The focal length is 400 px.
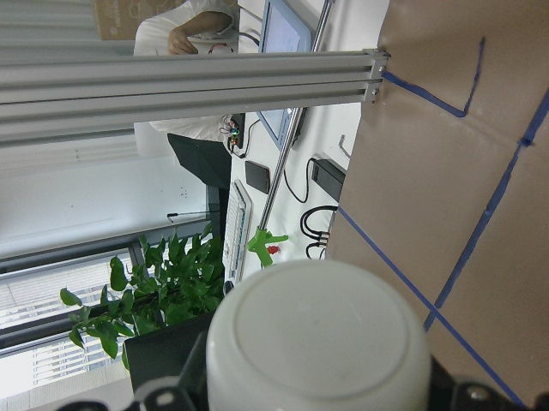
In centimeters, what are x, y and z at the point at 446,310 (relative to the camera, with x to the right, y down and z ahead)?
(22.0, 13.6, 51.7)

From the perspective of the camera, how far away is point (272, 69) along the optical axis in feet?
1.492

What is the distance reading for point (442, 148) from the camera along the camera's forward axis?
1.558 feet

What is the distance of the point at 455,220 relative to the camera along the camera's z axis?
47.6cm

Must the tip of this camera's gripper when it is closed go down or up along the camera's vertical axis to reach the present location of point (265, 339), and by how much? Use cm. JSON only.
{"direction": "up", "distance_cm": 2.1}

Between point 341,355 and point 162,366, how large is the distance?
40.55 inches

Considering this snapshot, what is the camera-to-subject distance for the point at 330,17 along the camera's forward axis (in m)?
0.711

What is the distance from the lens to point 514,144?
395mm

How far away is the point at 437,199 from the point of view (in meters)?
0.496

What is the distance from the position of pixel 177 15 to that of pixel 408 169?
1.172m

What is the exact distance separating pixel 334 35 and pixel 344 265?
694 millimetres

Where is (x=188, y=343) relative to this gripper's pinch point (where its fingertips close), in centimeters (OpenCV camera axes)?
(-23.3, 29.1, 84.4)

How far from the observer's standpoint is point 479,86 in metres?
0.416

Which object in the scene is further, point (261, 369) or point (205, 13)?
point (205, 13)

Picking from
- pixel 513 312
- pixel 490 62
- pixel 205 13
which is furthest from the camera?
pixel 205 13

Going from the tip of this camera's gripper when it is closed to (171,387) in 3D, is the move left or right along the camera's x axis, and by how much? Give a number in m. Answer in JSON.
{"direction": "left", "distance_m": 0.041}

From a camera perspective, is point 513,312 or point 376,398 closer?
point 376,398

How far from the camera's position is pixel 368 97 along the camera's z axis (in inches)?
21.21

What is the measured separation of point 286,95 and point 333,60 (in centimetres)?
7.1

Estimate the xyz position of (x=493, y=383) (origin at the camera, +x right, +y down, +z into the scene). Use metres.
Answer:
(0.257, 0.211, 0.469)

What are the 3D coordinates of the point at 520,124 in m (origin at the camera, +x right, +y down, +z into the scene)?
(0.236, -0.079, 0.385)

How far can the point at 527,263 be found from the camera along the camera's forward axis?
0.403m

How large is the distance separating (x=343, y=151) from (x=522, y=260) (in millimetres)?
423

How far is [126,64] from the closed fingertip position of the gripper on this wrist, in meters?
0.340

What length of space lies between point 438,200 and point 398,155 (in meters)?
0.086

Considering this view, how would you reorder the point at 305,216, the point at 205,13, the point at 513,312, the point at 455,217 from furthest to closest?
the point at 205,13, the point at 305,216, the point at 455,217, the point at 513,312

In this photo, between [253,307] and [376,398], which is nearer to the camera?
[376,398]
